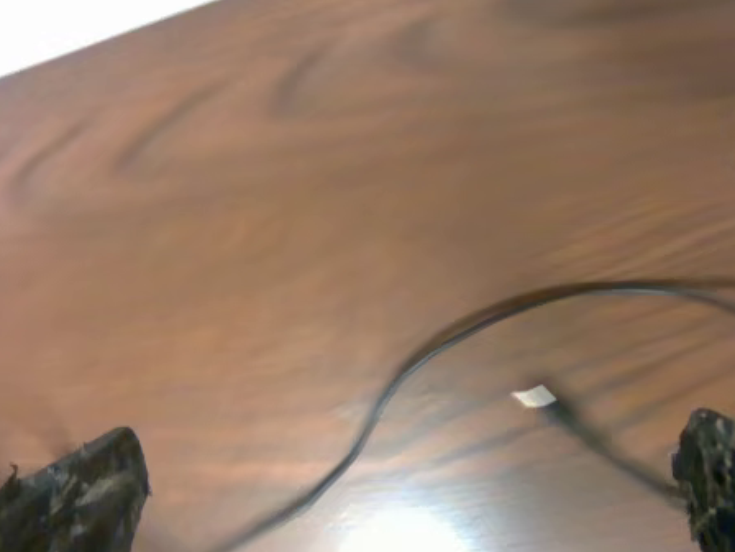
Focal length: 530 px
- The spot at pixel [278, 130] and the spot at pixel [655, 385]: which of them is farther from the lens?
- the spot at pixel [278, 130]
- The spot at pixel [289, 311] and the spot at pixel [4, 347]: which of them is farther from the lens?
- the spot at pixel [4, 347]
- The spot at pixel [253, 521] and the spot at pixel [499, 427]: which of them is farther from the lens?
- the spot at pixel [253, 521]
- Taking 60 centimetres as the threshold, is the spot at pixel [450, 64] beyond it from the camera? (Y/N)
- N
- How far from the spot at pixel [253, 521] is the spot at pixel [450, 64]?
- 32.6 centimetres
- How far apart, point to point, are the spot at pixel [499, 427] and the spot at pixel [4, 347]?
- 38.9 centimetres
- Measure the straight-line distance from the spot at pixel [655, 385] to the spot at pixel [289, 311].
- 22.8 centimetres
